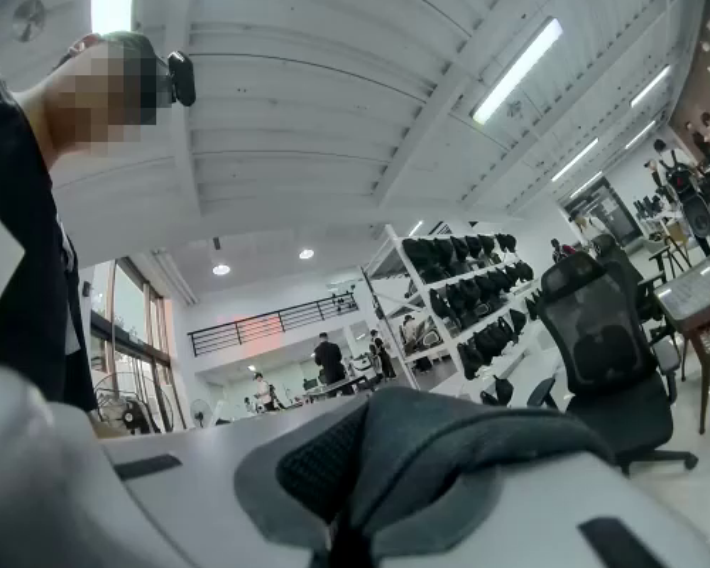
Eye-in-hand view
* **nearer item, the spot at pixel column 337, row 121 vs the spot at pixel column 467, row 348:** spot at pixel column 467, row 348
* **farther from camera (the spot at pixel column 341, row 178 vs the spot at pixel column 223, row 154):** spot at pixel column 341, row 178
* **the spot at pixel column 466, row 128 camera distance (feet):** 6.8
